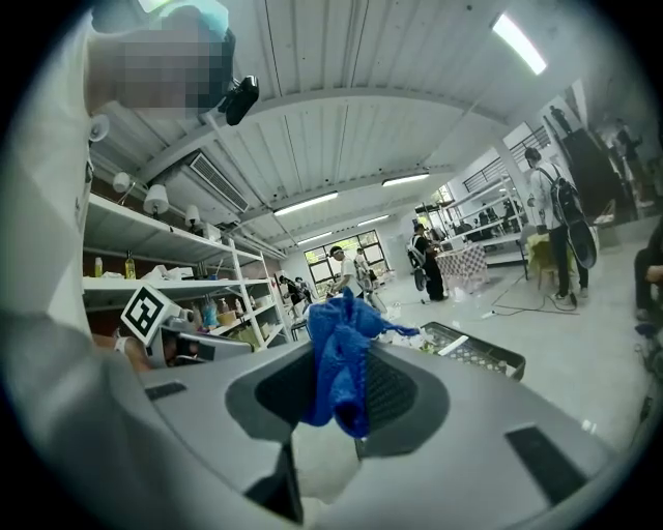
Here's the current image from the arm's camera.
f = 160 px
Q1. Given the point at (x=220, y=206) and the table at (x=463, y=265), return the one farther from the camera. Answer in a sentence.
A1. Out of the point at (x=220, y=206) and the table at (x=463, y=265), the one further from the camera is the table at (x=463, y=265).

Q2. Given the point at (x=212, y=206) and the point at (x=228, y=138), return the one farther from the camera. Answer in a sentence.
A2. Out of the point at (x=212, y=206) and the point at (x=228, y=138), the one further from the camera is the point at (x=212, y=206).

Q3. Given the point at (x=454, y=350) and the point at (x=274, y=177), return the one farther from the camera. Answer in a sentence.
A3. Out of the point at (x=454, y=350) and the point at (x=274, y=177), the one further from the camera is the point at (x=274, y=177).

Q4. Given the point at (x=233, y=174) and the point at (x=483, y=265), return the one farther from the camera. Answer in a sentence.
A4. Out of the point at (x=233, y=174) and the point at (x=483, y=265), the one further from the camera is the point at (x=483, y=265).

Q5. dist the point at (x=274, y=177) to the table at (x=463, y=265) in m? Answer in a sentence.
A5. The Euclidean distance from the point at (x=274, y=177) to the table at (x=463, y=265) measures 3.47 m.

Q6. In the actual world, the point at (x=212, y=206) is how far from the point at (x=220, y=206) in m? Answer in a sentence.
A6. In the real scene, the point at (x=212, y=206) and the point at (x=220, y=206) are separated by 0.10 m, point to point.

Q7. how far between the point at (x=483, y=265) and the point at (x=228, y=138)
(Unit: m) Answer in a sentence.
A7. The direct distance between the point at (x=483, y=265) and the point at (x=228, y=138) works out to 4.21 m.

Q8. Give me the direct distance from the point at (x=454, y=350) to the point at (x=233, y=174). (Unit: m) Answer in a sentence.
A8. distance from the point at (x=454, y=350) to the point at (x=233, y=174) is roughly 2.86 m

